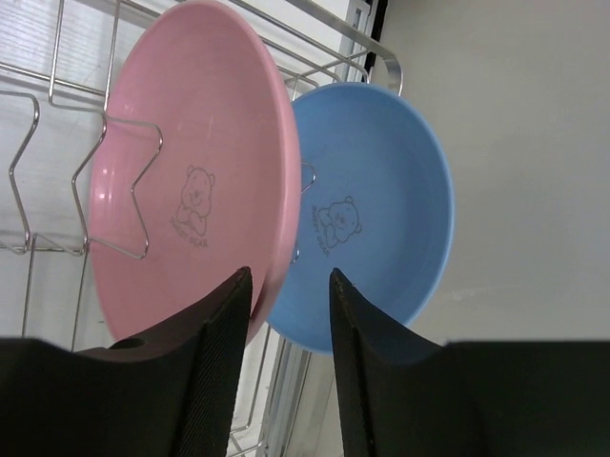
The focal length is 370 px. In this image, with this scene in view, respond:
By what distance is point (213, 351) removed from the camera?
0.278ft

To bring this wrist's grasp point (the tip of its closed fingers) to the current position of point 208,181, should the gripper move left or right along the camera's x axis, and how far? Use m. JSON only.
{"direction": "left", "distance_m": 0.048}

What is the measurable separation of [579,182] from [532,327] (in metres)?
0.128

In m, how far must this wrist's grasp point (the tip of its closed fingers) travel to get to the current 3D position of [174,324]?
0.066

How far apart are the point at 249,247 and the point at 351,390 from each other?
0.366 ft

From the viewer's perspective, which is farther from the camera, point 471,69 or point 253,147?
point 471,69

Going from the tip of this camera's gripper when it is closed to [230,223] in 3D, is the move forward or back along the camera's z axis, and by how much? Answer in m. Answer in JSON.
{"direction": "forward", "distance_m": 0.045}

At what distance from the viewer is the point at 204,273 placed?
206 millimetres

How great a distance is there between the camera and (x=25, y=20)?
228mm

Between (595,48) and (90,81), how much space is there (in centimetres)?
39.0

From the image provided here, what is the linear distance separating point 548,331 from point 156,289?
0.313m

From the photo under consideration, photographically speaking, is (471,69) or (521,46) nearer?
(521,46)

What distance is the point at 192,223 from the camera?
8.46 inches

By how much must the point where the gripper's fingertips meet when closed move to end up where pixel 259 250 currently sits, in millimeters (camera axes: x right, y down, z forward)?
(-15, -9, 25)

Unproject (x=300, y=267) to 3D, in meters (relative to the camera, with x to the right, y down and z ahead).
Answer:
(-0.004, 0.027, 0.312)

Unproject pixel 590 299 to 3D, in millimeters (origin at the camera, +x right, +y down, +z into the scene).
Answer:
(226, 52, 293)

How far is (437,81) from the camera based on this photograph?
1.326ft

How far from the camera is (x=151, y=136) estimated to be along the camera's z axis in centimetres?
23.9

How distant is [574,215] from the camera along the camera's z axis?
304 millimetres

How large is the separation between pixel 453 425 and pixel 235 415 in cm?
44.3

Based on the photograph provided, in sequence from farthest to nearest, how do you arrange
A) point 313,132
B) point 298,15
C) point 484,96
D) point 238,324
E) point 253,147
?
point 484,96, point 298,15, point 313,132, point 253,147, point 238,324

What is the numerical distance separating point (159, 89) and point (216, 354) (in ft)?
0.642

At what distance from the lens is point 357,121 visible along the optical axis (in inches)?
10.73

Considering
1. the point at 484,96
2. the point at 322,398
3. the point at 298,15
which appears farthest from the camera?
the point at 322,398

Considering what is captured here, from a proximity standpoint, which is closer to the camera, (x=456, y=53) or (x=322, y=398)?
(x=456, y=53)

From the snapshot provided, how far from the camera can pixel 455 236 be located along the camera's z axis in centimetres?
38.0

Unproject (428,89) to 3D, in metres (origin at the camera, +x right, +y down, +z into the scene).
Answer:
(0.137, -0.162, 0.413)
